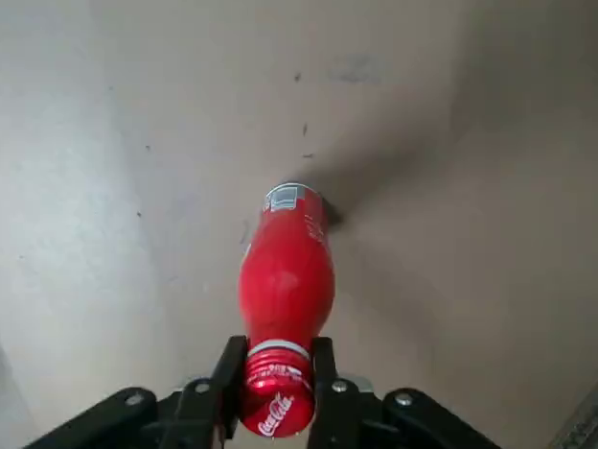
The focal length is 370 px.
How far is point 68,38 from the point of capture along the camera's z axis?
0.822 ft

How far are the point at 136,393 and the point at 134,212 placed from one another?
218mm

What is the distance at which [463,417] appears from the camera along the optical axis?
0.377m

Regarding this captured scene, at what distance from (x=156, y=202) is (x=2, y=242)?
14.1 centimetres

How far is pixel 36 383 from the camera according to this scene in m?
0.372

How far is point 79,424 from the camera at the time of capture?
93 millimetres

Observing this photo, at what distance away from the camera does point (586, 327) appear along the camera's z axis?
1.085 feet

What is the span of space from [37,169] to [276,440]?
344mm

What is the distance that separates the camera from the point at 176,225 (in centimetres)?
30.1

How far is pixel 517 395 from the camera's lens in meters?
0.364

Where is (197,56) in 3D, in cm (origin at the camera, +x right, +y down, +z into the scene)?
(-6.9, -11.5, 25.3)

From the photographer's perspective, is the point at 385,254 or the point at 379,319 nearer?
the point at 385,254

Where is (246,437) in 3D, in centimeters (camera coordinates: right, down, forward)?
(-5.6, 22.9, 39.6)

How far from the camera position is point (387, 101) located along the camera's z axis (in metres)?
0.261

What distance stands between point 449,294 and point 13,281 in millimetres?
382

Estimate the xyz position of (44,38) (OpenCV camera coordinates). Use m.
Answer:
(-0.172, -0.126, 0.251)

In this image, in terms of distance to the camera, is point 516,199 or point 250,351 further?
point 516,199

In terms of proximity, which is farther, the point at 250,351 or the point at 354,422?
the point at 250,351

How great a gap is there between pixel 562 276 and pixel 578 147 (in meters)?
0.111

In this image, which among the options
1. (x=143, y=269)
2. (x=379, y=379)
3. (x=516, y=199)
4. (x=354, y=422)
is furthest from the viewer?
(x=379, y=379)

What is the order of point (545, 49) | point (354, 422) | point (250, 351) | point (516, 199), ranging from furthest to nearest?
point (516, 199) > point (545, 49) > point (250, 351) > point (354, 422)

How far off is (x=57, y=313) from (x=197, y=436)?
32.7 cm

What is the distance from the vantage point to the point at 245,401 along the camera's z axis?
12.1 cm
